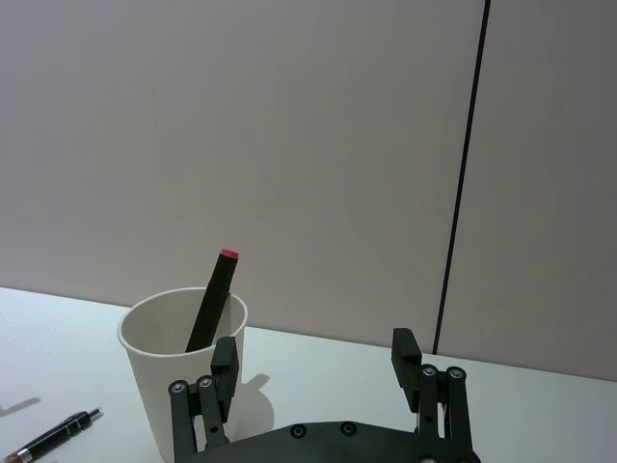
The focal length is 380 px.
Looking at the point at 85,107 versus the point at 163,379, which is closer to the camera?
the point at 163,379

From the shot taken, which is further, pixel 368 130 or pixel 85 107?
pixel 85 107

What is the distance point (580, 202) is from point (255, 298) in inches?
13.46

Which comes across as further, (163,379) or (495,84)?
(495,84)

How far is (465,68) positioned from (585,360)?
12.40 inches

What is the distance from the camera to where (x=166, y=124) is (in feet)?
1.30

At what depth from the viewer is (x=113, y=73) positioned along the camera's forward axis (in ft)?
1.28

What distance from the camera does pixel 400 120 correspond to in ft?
1.13

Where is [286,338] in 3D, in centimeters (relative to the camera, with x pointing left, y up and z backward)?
(2.2, -12.3, -43.9)

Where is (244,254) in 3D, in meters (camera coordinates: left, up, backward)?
(0.070, -0.025, -0.433)

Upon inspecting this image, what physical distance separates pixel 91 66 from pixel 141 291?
0.27m

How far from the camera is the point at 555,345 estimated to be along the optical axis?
0.39m

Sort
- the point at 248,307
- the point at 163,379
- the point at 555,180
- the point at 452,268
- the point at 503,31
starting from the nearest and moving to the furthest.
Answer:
the point at 163,379, the point at 503,31, the point at 555,180, the point at 452,268, the point at 248,307

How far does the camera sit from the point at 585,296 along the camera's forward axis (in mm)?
362

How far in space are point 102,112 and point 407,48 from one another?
320mm

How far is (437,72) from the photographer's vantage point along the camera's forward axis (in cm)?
32.4

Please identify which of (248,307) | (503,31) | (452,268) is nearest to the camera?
(503,31)

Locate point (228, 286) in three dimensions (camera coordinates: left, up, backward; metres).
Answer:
(0.062, -0.044, -0.301)

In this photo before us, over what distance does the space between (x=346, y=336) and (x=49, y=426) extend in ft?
0.97

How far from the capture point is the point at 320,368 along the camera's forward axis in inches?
15.59

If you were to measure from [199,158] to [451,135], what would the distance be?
252 millimetres

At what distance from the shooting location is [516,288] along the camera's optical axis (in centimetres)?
37.5

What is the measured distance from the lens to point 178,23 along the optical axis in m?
0.36
